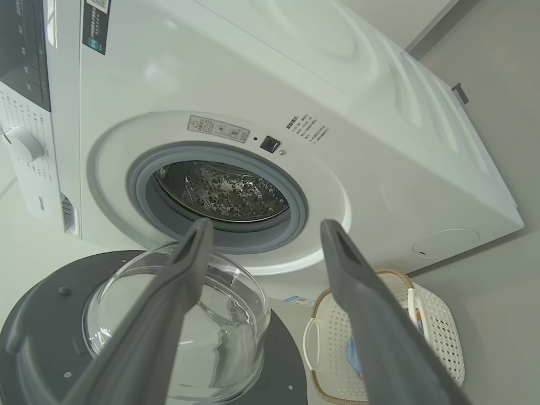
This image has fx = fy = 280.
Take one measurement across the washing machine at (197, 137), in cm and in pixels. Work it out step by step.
True span ≈ 79.4 cm
Edges: (3, 137), (478, 137)
Span in the image = 478 − 3 = 475 px
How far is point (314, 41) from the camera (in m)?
0.362
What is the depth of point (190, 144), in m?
0.398
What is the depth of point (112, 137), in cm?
39.3
